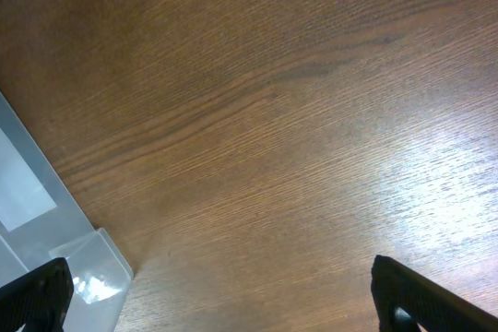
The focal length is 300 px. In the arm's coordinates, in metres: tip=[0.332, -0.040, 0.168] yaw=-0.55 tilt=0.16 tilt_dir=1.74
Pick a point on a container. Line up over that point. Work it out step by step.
Container: pixel (5, 221)
Where the gripper would land: (237, 143)
Error right in the image ≈ -0.241 m
Error up in the image ≈ -0.093 m
Image right, in the arm's axes = (cos(yaw), sin(yaw)) = (cos(-0.55), sin(-0.55)) = (0.853, -0.523)
Image up, in the arm's axes = (-sin(yaw), cos(yaw)) = (0.523, 0.853)
Move = error right · image right + error up · image up = -0.241 · (0.853, -0.523) + (-0.093) · (0.523, 0.853) = (-0.254, 0.047) m
Target = tip + move = (0.332, -0.040) + (-0.254, 0.047) = (0.078, 0.007) m
Distance to move = √((-0.254)² + 0.047²) = 0.258 m
Already lined up (within 0.02 m)? 0.258 ≥ 0.02, so no
